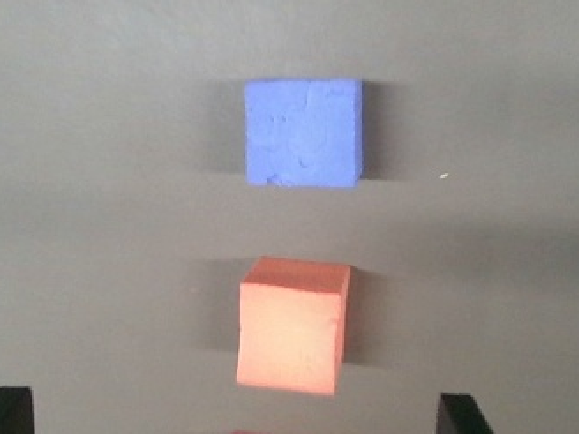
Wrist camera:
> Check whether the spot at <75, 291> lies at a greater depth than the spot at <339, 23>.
yes
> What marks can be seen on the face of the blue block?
It has small dents and a thin crease line.
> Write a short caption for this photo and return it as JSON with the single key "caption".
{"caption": "Two colored blocks on a plain gray surface, seen from above"}
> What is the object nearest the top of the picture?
A blue block
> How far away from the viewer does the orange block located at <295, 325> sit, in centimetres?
around 37.5 cm
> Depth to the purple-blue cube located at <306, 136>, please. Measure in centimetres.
around 37.0 cm
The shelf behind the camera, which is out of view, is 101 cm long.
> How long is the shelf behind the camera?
The shelf behind the camera is 101 cm long.
